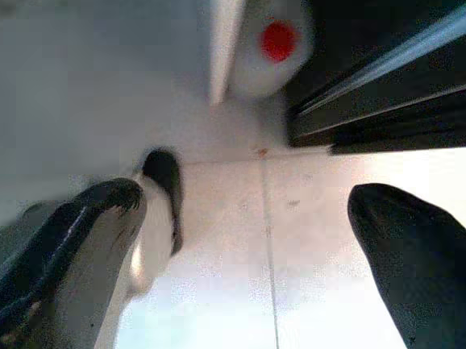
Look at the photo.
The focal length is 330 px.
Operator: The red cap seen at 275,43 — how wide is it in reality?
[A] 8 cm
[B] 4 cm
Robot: [B]
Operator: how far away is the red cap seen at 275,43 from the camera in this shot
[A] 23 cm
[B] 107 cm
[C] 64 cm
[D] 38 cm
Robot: [D]
